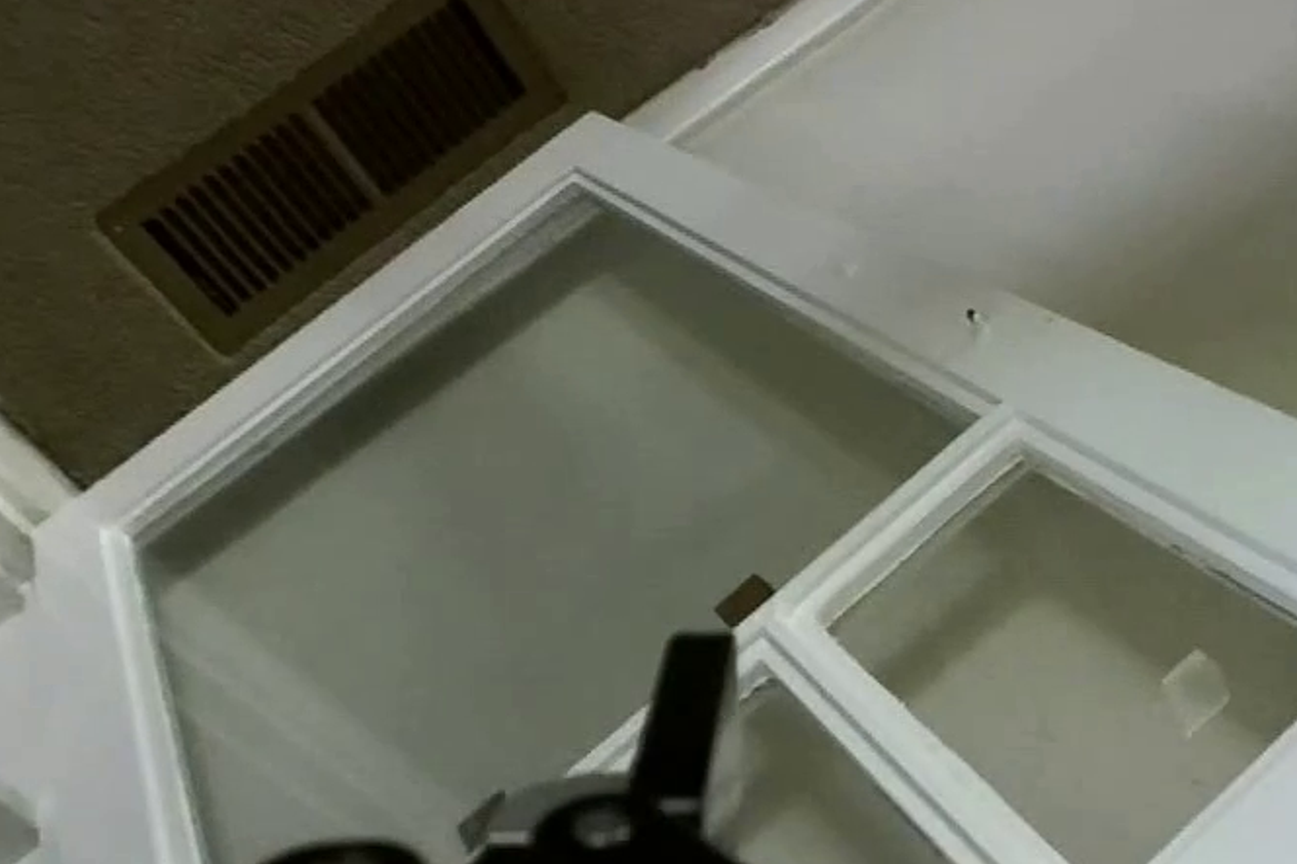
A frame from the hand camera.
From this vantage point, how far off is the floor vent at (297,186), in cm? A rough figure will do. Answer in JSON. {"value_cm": 108}
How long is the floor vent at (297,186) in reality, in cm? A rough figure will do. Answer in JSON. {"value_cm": 33}
